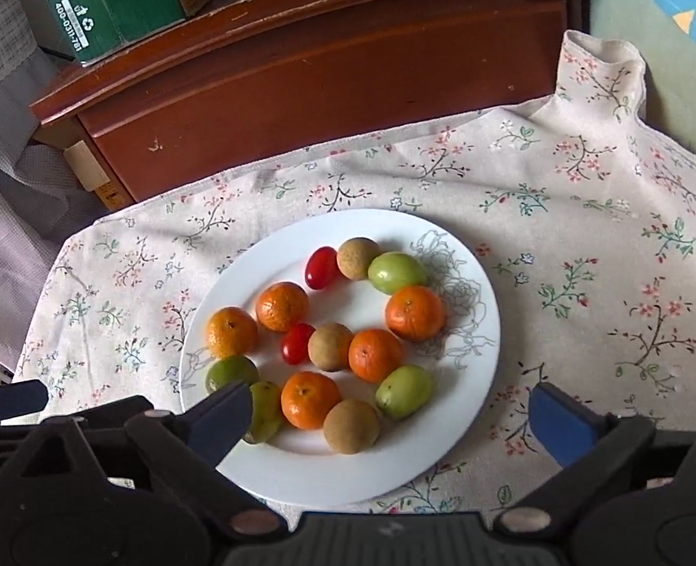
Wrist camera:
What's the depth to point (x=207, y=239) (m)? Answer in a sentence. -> The depth is 0.39 metres.
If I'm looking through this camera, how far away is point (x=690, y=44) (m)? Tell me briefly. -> Maybe 0.18 metres.
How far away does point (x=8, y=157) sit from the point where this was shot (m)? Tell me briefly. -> Looks like 0.46 metres.
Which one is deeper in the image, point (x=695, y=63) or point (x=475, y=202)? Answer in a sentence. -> It's point (x=475, y=202).
